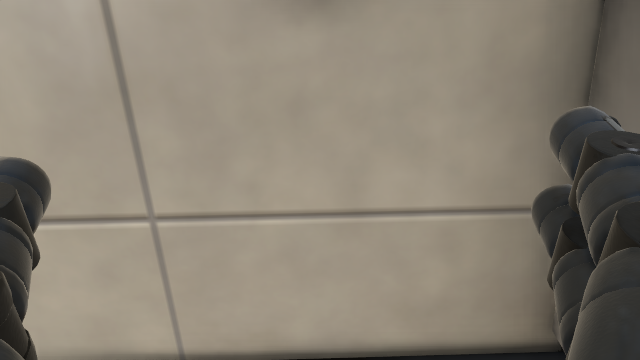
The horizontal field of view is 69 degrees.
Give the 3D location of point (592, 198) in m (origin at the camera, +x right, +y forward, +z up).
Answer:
(0.052, 0.089, -0.004)

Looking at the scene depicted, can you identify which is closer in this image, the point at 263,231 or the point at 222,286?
the point at 263,231

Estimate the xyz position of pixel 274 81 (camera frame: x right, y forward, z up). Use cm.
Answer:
(-3.4, 35.2, 7.4)

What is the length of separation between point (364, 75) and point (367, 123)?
0.039 m

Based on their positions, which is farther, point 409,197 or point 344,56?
point 409,197

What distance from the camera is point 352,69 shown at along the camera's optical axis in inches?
13.74

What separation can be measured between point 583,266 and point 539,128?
306 mm

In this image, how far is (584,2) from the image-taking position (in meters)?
0.330

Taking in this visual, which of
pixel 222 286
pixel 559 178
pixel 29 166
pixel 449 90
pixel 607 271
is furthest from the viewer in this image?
pixel 222 286

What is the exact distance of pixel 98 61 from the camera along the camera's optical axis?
0.341 m

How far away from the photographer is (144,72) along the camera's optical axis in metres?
0.346

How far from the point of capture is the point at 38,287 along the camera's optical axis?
0.441 m

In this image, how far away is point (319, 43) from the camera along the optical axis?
33.9cm

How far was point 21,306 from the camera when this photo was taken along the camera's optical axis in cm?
8.8

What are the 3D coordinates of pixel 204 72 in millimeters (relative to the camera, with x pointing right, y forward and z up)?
(-85, 347, 79)

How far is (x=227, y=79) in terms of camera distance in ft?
1.148

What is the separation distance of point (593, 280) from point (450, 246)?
0.373 metres

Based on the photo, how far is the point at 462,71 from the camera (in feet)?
1.155

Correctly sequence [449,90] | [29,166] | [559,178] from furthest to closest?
[559,178] → [449,90] → [29,166]

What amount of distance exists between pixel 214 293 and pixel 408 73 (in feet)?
0.889

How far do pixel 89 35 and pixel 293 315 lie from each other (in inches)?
12.01

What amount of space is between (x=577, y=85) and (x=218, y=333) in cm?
39.5

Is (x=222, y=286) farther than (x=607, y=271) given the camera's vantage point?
Yes
